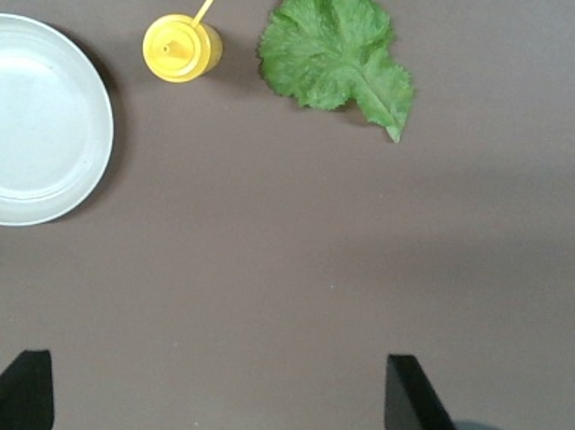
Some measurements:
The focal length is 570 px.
Reading this image like a line of Arabic text, which would you reach first, the yellow squeeze bottle at (180, 46) or the lettuce leaf at (328, 36)?
=> The lettuce leaf.
Would it be false to say the lettuce leaf at (328, 36) is to the left of the yellow squeeze bottle at (180, 46) from the camera's view?
=> Yes.
